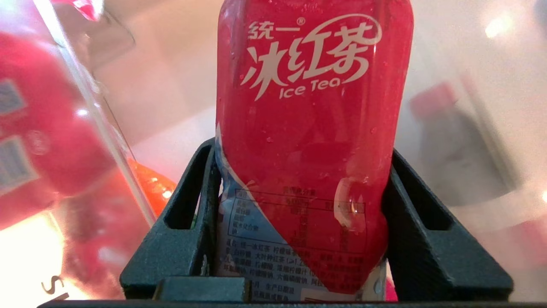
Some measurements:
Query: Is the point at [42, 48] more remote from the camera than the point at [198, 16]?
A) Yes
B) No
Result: B
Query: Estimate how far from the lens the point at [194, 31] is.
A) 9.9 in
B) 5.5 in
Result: A
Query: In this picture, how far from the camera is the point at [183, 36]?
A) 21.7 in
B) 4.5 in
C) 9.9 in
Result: C
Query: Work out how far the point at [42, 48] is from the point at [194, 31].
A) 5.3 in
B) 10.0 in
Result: A
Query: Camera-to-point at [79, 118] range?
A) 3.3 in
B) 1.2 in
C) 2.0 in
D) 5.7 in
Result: D
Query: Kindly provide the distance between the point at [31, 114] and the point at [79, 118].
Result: 0.9 in.
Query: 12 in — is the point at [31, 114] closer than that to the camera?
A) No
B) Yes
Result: B
